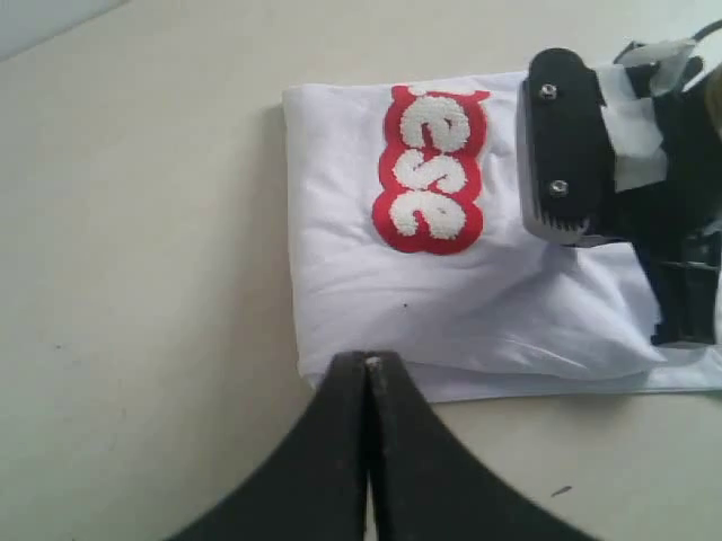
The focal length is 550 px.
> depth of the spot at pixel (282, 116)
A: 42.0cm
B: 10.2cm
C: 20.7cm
A
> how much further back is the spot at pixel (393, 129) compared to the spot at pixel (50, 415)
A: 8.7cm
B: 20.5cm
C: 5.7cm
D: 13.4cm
C
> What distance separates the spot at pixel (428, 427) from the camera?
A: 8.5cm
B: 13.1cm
A
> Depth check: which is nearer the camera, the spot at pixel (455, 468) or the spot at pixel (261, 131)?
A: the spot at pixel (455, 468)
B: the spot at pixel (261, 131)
A
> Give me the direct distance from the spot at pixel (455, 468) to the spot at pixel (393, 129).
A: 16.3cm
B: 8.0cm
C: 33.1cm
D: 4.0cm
C
